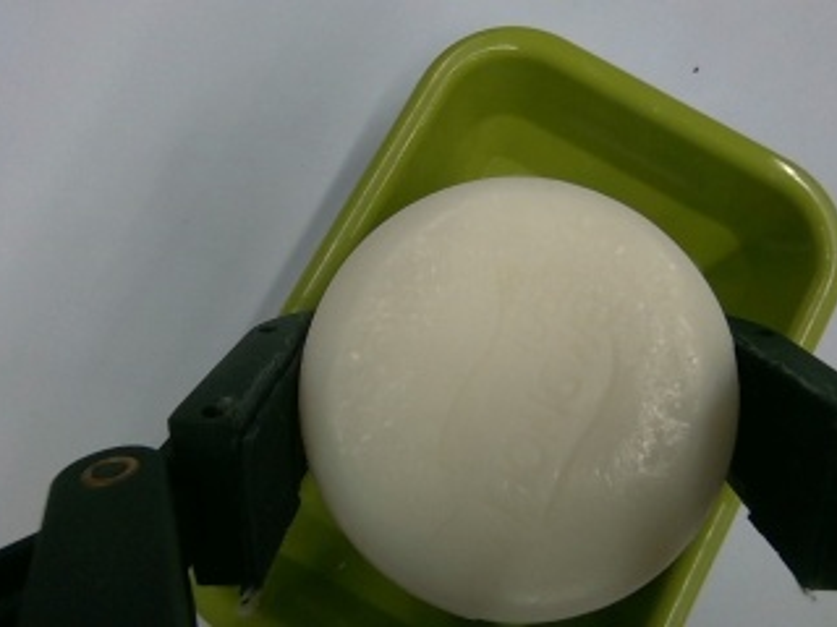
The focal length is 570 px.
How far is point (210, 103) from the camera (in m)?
0.150
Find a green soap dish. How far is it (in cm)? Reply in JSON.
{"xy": [521, 108], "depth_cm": 13.1}
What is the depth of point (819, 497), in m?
0.069
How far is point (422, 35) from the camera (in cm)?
15.5
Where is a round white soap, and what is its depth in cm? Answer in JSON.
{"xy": [521, 385], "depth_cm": 7.5}
